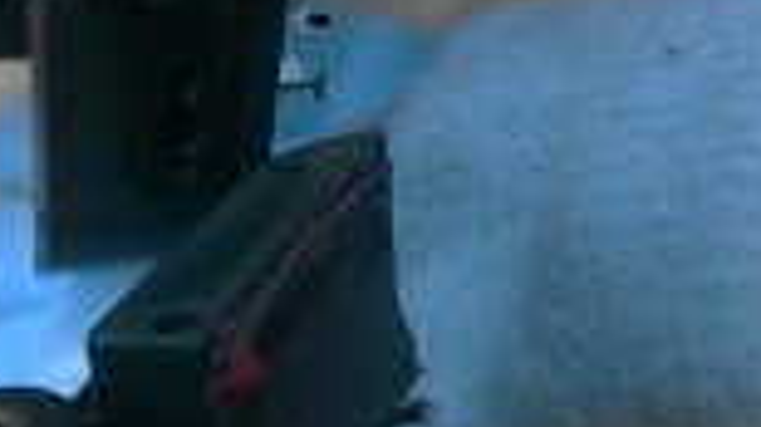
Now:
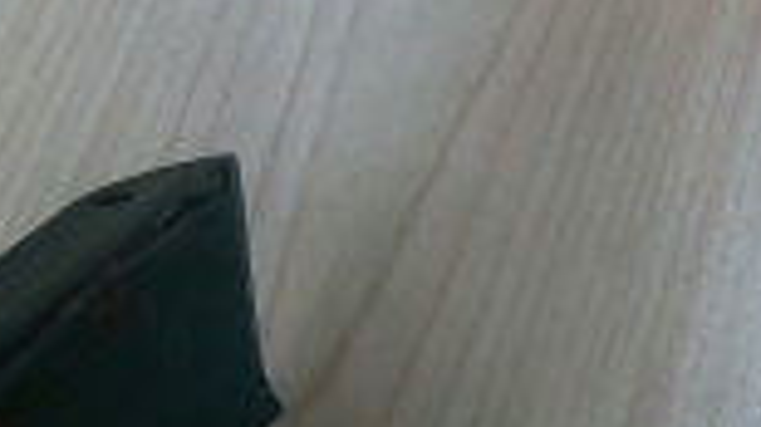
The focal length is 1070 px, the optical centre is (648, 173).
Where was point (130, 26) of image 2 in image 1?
out of view
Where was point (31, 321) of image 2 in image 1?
on the gripper
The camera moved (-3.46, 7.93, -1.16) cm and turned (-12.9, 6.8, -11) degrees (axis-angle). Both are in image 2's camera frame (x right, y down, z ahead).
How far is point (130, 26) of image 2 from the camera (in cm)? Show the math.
In image 1: out of view, so can't triangulate
Depth by eye ≈ 11.6 cm
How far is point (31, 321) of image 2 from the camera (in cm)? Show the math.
In image 1: it moves with the camera, so can't triangulate
Depth by eye ≈ 6.4 cm
